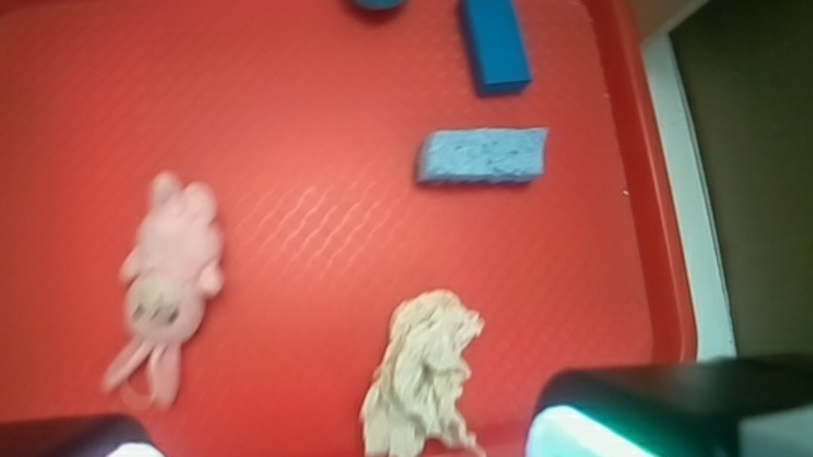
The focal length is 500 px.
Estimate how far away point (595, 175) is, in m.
0.288
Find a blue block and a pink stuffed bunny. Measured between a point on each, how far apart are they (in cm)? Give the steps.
Blue block: at (493, 36), depth ≈ 27.7 cm
Pink stuffed bunny: at (173, 272), depth ≈ 24.2 cm
Offset across the image ≈ 21.5 cm
Depth offset = 27.7 − 24.2 = 3.5 cm
Straight-line distance = √(offset across the image² + depth offset²) = √(21.5² + 3.5²) = 21.8 cm
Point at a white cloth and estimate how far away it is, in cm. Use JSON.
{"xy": [420, 378], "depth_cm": 24.1}
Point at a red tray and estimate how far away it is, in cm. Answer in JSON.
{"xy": [220, 65], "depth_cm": 27.5}
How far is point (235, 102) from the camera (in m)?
0.274
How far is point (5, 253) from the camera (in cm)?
25.5
